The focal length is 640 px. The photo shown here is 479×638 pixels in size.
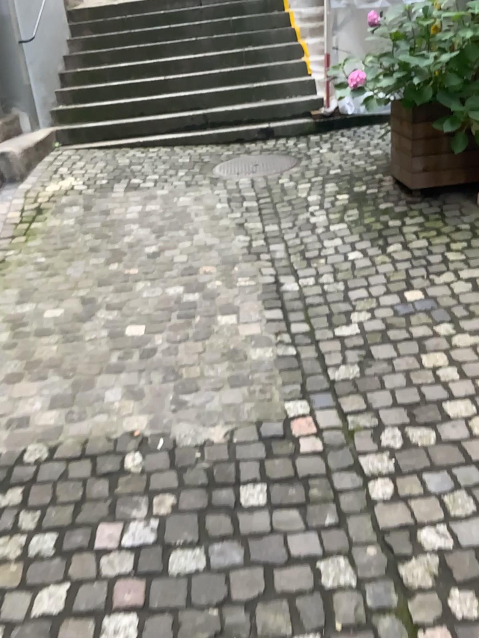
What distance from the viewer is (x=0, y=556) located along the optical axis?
70.4 inches

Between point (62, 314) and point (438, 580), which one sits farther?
point (62, 314)

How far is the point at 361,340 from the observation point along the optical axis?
266 centimetres

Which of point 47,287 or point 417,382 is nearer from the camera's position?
point 417,382

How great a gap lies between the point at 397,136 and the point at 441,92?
42cm

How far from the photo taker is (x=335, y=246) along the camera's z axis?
3518mm

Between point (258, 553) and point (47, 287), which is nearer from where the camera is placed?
point (258, 553)

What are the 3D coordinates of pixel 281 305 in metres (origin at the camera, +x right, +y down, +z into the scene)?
(0.20, -0.07, 3.01)

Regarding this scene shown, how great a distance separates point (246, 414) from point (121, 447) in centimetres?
46

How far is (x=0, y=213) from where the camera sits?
180 inches

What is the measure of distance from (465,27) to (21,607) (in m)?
3.48

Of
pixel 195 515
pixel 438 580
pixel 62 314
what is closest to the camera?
pixel 438 580

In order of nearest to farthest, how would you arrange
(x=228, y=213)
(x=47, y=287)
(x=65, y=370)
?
(x=65, y=370)
(x=47, y=287)
(x=228, y=213)

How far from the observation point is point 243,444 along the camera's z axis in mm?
2158

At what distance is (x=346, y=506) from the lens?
1881mm

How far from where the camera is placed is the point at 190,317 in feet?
9.75

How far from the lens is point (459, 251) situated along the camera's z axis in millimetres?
3187

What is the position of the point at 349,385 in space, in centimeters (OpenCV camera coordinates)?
(41, 25, 241)

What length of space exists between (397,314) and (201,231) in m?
1.59

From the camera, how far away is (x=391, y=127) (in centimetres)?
381

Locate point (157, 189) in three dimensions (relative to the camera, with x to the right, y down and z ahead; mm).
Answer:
(-619, -975, 4770)

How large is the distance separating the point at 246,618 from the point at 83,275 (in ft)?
7.69

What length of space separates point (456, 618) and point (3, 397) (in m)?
1.80
